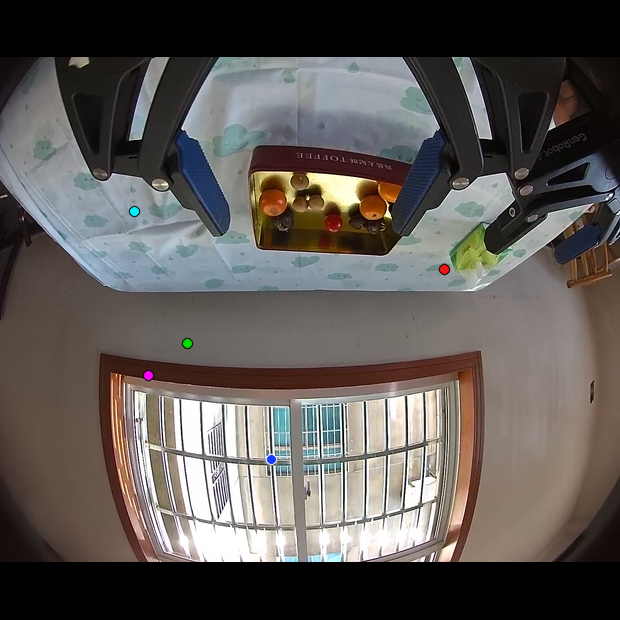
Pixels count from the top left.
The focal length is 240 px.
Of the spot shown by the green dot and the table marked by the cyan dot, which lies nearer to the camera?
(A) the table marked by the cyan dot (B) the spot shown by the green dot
(A)
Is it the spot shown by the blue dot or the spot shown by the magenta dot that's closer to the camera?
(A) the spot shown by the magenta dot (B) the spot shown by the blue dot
(A)
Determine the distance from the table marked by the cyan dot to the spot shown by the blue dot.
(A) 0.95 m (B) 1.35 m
(A)
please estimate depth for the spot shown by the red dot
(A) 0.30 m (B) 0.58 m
(B)
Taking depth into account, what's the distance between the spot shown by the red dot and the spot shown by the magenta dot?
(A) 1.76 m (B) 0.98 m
(B)
